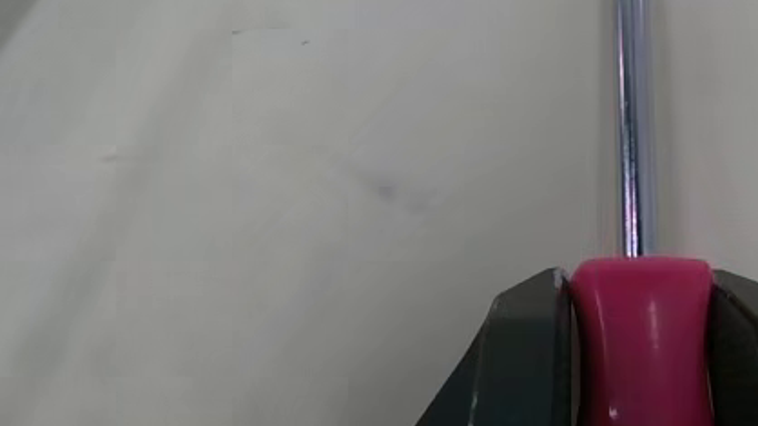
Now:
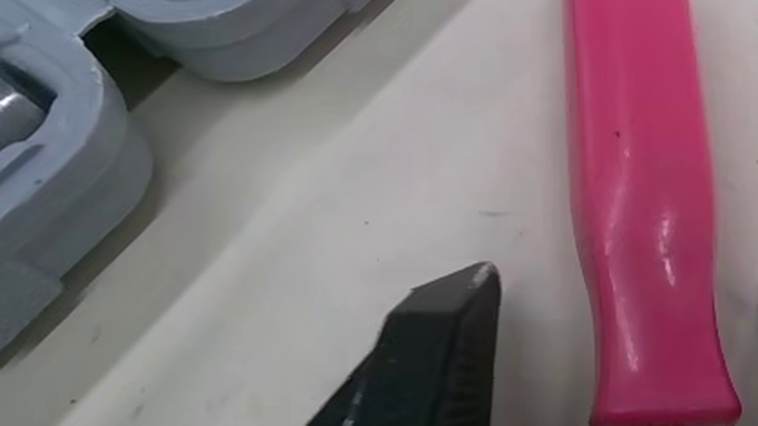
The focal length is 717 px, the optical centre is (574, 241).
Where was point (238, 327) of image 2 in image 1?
out of view
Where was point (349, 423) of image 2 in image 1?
on the gripper
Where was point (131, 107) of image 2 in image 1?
out of view
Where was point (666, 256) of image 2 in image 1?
moved
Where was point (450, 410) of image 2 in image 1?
on the gripper
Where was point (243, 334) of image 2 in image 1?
out of view
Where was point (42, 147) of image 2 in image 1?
out of view
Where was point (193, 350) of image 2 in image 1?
out of view
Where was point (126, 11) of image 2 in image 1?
out of view
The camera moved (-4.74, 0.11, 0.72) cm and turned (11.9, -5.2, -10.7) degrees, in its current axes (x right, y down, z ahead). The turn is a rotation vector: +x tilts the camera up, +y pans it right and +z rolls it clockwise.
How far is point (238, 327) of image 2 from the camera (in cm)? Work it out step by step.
Match in image 1: out of view, so can't triangulate
Estimated depth ≈ 10.3 cm
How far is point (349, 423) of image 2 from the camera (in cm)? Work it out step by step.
Match in image 1: it moves with the camera, so can't triangulate
Estimated depth ≈ 6.7 cm
